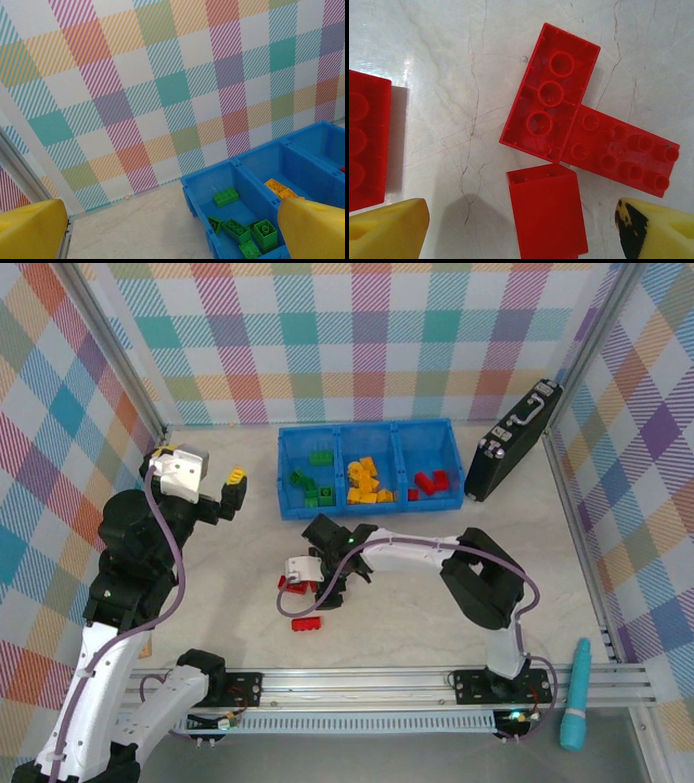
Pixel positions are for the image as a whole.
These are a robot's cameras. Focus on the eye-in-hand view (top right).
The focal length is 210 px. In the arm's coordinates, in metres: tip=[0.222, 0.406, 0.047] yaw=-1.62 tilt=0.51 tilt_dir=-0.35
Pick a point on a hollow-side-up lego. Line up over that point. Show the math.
Hollow-side-up lego: at (549, 115)
Where the gripper would land: (521, 209)
Gap right in the image ≈ 0.015 m
Gap up in the image ≈ 0.043 m
Image right, in the arm's axes = (cos(yaw), sin(yaw)) = (cos(-1.62), sin(-1.62)) = (-0.049, -0.999)
Image up, in the arm's axes = (-sin(yaw), cos(yaw)) = (0.999, -0.049)
Move = gap right * image right + gap up * image up = 0.015 * (-0.049, -0.999) + 0.043 * (0.999, -0.049) = (0.042, -0.017) m
Target = tip + move = (0.222, 0.406) + (0.042, -0.017) = (0.264, 0.389) m
Distance to move = sqrt(0.042^2 + (-0.017)^2) = 0.045 m
Already lined up (within 0.02 m)? 0.045 >= 0.02, so no
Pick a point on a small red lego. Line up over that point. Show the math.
Small red lego: at (547, 211)
Where the gripper would land: (521, 209)
Gap right in the image ≈ 0.011 m
Gap up in the image ≈ -0.001 m
Image right, in the arm's axes = (cos(yaw), sin(yaw)) = (cos(-1.62), sin(-1.62)) = (-0.049, -0.999)
Image up, in the arm's axes = (-sin(yaw), cos(yaw)) = (0.999, -0.049)
Move = gap right * image right + gap up * image up = 0.011 * (-0.049, -0.999) + (-0.001) * (0.999, -0.049) = (-0.002, -0.011) m
Target = tip + move = (0.222, 0.406) + (-0.002, -0.011) = (0.220, 0.395) m
Distance to move = sqrt((-0.002)^2 + (-0.011)^2) = 0.011 m
Already lined up (within 0.02 m)? 0.011 < 0.02, so yes
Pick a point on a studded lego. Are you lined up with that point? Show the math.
Studded lego: at (621, 155)
Where the gripper would land: (521, 209)
Gap right in the image ≈ 0.055 m
Gap up in the image ≈ 0.022 m
Image right, in the arm's axes = (cos(yaw), sin(yaw)) = (cos(-1.62), sin(-1.62)) = (-0.049, -0.999)
Image up, in the arm's axes = (-sin(yaw), cos(yaw)) = (0.999, -0.049)
Move = gap right * image right + gap up * image up = 0.055 * (-0.049, -0.999) + 0.022 * (0.999, -0.049) = (0.019, -0.056) m
Target = tip + move = (0.222, 0.406) + (0.019, -0.056) = (0.241, 0.350) m
Distance to move = sqrt(0.019^2 + (-0.056)^2) = 0.059 m
Lined up (within 0.02 m)? 0.059 >= 0.02, so no
